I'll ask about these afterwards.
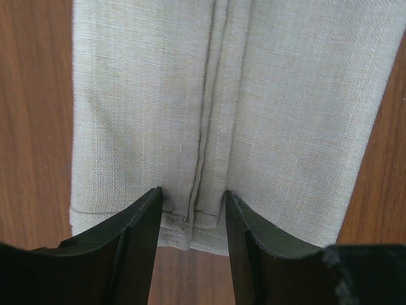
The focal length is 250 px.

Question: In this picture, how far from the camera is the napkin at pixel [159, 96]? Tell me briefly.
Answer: Estimated at 14.1cm.

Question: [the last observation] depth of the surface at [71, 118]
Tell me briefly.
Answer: Depth: 15.2cm.

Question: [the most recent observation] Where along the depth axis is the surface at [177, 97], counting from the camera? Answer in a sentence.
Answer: I'd say 14.1cm.

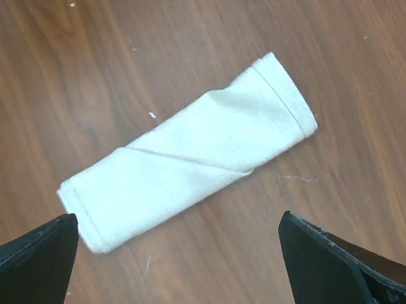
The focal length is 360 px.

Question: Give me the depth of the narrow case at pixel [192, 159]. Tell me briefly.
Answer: Roughly 34.8cm from the viewpoint.

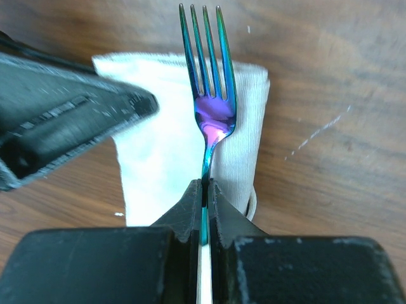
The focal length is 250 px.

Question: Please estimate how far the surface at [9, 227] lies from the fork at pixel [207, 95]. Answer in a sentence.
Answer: The distance is about 27.2cm.

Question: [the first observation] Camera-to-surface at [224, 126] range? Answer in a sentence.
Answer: Its depth is about 14.5cm.

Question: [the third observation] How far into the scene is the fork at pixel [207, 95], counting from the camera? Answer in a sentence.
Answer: It's 11.8cm away.

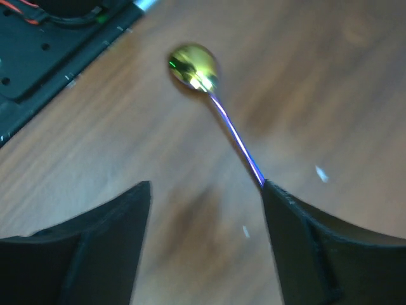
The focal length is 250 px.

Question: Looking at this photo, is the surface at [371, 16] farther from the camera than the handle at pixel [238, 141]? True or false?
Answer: True.

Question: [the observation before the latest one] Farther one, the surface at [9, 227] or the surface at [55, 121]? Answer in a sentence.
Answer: The farther one is the surface at [9, 227].

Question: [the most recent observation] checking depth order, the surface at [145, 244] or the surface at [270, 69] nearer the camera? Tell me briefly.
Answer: The surface at [145, 244], it seems.

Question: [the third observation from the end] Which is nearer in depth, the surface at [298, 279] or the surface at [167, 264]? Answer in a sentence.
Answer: The surface at [298, 279] is closer.

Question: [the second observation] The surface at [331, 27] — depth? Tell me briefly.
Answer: About 38.1cm.

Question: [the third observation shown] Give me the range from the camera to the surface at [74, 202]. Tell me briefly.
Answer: Looks like 21.6cm.

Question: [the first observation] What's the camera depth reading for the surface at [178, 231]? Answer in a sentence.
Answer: That's 15.8cm.

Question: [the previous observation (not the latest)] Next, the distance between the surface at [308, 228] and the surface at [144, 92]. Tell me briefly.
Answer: Looks like 13.3cm.

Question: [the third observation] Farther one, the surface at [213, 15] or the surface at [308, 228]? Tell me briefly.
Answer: The surface at [308, 228].

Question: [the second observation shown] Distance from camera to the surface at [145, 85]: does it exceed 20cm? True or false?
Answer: True.

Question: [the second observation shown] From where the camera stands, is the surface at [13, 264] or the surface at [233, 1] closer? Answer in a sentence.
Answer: The surface at [13, 264] is nearer the lens.

